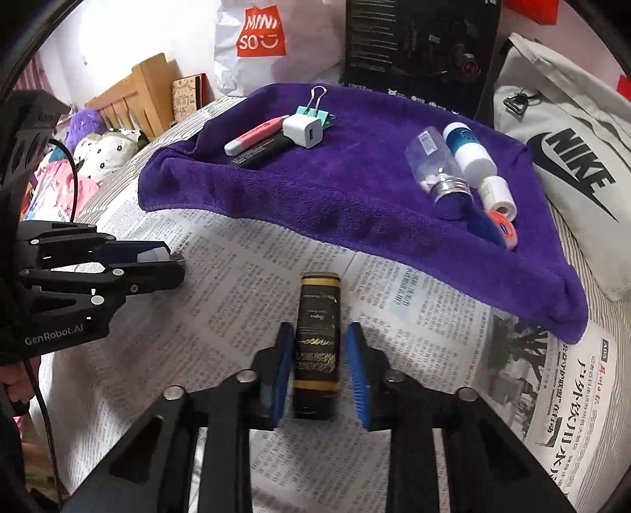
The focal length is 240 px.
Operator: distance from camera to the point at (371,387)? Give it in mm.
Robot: About 75 mm
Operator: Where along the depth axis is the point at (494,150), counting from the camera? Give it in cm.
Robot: About 20 cm
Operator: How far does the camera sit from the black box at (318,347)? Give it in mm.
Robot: About 114 mm
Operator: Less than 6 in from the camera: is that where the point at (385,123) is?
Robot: No
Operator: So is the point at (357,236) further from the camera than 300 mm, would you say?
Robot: No
